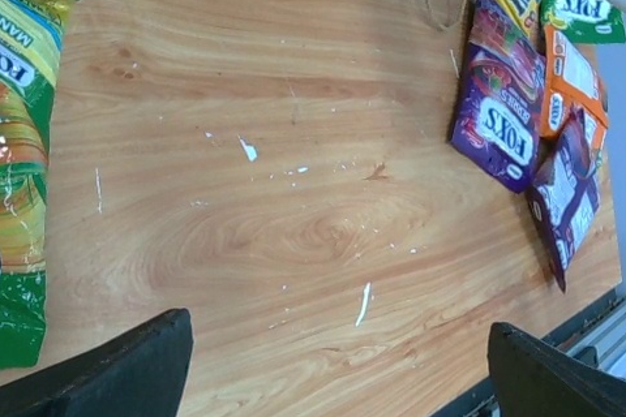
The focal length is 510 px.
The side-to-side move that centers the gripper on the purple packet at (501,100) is 5.6in to the right.
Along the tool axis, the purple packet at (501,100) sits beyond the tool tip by 13.1in.
